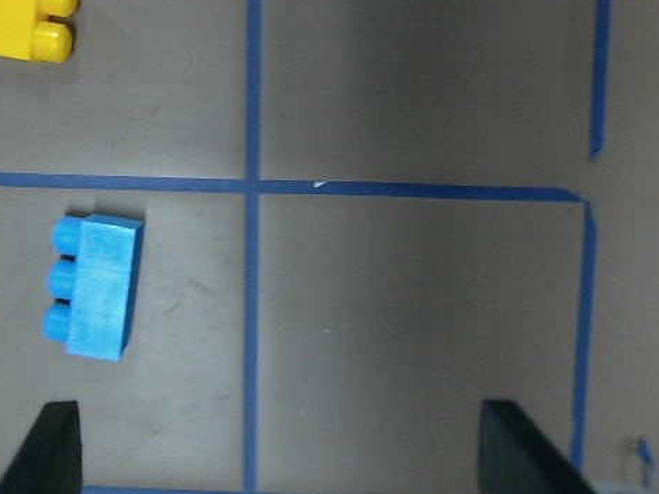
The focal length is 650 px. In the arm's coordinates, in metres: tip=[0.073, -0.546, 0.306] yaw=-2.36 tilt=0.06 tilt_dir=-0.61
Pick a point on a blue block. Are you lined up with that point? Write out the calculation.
Blue block: pixel (96, 276)
Spot straight below the gripper: (259, 234)
Error right in the image ≈ -0.112 m
Error up in the image ≈ -0.022 m
Image right, in the arm's axes = (cos(yaw), sin(yaw)) = (cos(-2.36), sin(-2.36)) = (-0.710, -0.704)
Image up, in the arm's axes = (-sin(yaw), cos(yaw)) = (0.704, -0.710)
Move = error right × image right + error up × image up = -0.112 × (-0.710, -0.704) + (-0.022) × (0.704, -0.710) = (0.064, 0.094) m
Target = tip + move = (0.073, -0.546) + (0.064, 0.094) = (0.137, -0.452) m
Distance to move = √(0.064² + 0.094²) = 0.114 m
Lined up (within 0.02 m)? 0.114 ≥ 0.02, so no
